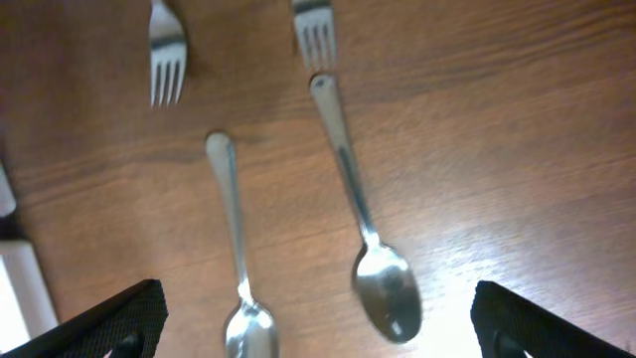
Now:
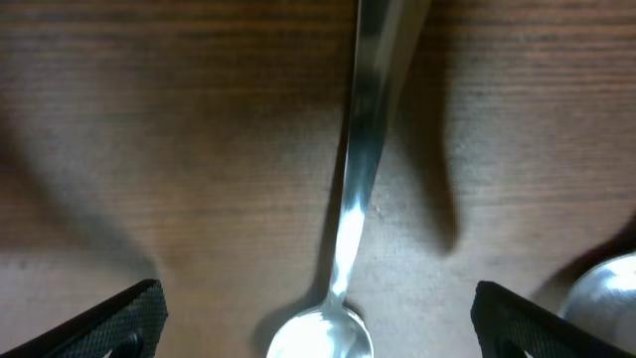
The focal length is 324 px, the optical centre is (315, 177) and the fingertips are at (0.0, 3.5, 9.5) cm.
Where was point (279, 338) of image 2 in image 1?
[228, 337]
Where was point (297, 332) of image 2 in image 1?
[234, 331]
